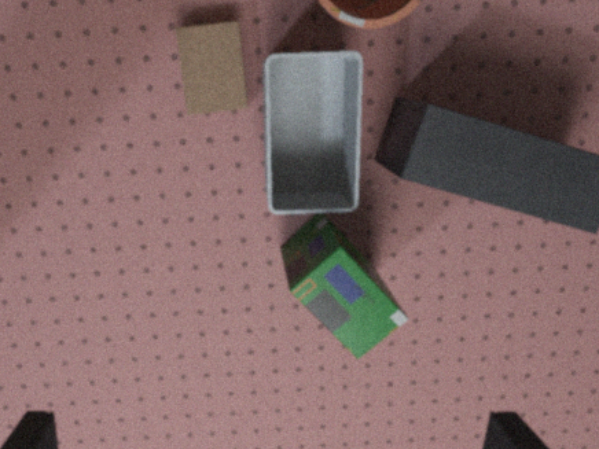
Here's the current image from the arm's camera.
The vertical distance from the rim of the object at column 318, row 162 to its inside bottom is 5.3 centimeters.
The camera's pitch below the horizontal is 74 degrees.
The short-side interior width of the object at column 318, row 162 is 5.5 centimeters.
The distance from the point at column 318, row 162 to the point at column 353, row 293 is 11.3 centimeters.
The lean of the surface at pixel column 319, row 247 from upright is 0 degrees.
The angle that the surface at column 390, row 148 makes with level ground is 90 degrees.
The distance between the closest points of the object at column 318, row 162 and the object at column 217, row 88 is 1.1 centimeters.
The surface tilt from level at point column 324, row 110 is 0 degrees.
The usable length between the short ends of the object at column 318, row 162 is 9.5 centimeters.
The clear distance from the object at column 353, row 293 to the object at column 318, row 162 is 1.2 centimeters.
